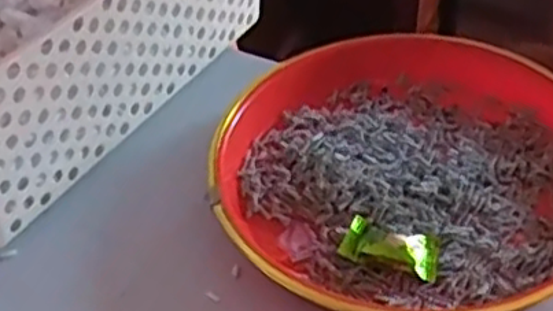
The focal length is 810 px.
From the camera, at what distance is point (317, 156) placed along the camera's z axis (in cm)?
47.3

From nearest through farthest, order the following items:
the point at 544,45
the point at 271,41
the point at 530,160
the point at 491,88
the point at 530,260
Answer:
the point at 530,260
the point at 530,160
the point at 491,88
the point at 271,41
the point at 544,45

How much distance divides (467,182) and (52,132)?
0.747 feet

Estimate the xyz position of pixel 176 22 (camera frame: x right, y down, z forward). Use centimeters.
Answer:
(-6.1, -8.1, 50.1)

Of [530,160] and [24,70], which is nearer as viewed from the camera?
[24,70]

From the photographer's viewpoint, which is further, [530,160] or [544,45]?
[544,45]

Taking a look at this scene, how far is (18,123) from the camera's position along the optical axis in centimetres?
41.0

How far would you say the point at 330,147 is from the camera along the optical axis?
0.478m

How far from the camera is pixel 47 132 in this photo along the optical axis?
435 mm

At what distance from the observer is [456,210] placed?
0.438 meters

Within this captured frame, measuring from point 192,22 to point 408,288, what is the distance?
221 millimetres

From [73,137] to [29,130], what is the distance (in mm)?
39

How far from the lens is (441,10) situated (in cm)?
179.0

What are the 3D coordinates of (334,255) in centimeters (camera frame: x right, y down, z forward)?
(3.0, 5.2, 42.2)

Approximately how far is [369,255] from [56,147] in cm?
17.9

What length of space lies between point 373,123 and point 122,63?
0.153 metres

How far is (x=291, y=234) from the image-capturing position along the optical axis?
0.440 m

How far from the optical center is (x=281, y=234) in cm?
44.1

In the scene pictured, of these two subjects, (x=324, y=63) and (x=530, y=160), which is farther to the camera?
(x=324, y=63)

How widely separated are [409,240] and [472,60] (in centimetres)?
15.8

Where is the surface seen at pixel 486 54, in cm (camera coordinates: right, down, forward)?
(13.3, -6.5, 51.2)

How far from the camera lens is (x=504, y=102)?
1.662 ft

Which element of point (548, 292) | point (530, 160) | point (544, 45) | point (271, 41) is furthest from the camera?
point (544, 45)
